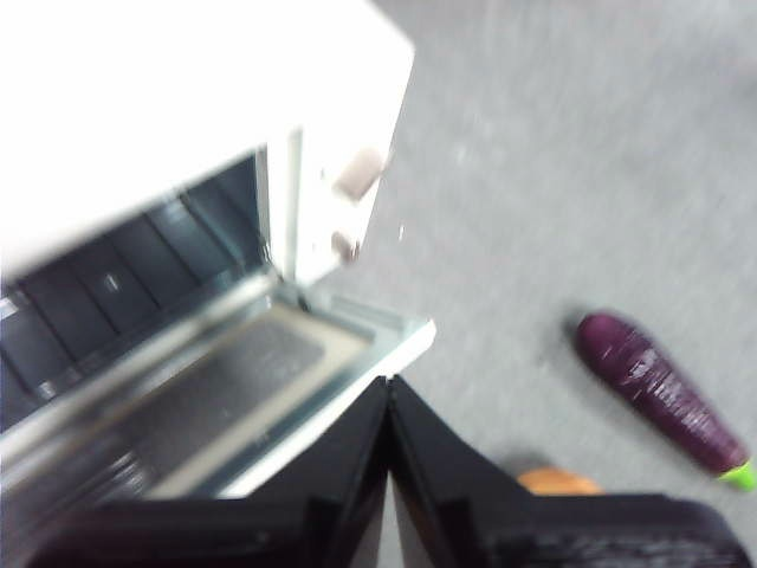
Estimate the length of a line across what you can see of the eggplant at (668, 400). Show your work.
True size ≈ 4.4 cm
Edge pixels: (649, 421), (689, 377)
Apparent size = √((689 − 649)² + (421 − 377)²) = 59 px
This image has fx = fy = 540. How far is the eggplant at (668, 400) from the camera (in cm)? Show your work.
Depth = focal length × true size ÷ apparent size = 540 × 4.4 ÷ 59 = 40.3 cm
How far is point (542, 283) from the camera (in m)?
0.449
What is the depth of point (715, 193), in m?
0.527
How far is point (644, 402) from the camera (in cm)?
39.8
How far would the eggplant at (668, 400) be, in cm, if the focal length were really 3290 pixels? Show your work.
Depth = focal length × true size ÷ apparent size = 3290 × 4.4 ÷ 59 = 245.4 cm
